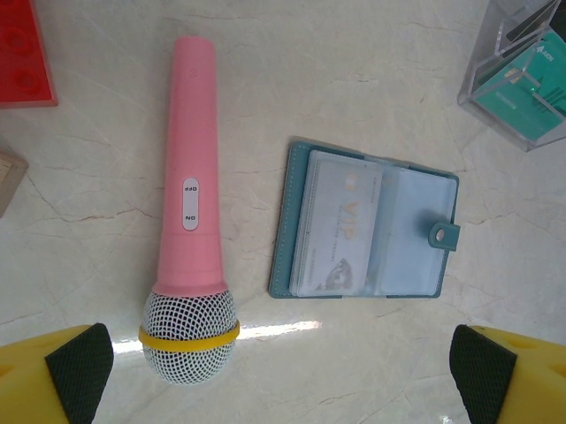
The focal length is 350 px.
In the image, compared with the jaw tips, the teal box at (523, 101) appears higher.
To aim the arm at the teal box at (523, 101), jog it 19.8 cm to the right and 3.2 cm up.
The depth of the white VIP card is 23.8 cm.
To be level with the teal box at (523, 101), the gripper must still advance 22.0 cm.
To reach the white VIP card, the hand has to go right.
